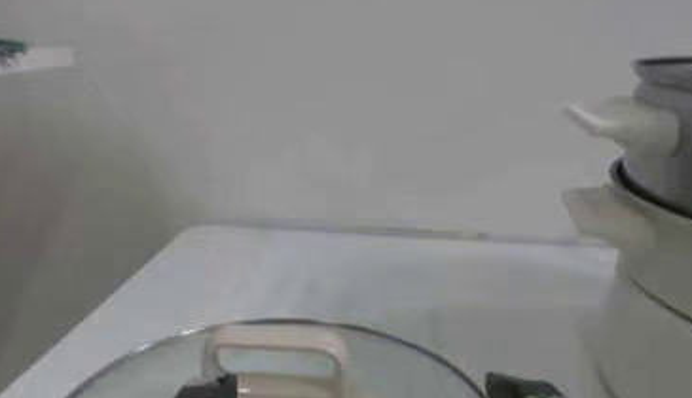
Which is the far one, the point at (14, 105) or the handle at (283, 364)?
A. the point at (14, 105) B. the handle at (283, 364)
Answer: A
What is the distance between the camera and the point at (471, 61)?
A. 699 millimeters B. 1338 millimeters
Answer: A
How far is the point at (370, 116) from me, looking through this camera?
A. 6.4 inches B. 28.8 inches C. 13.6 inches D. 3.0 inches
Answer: B
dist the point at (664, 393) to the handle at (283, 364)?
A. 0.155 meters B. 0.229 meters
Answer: B
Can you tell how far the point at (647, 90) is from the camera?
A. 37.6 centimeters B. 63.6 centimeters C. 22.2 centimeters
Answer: A
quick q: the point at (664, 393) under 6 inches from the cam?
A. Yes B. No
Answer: B
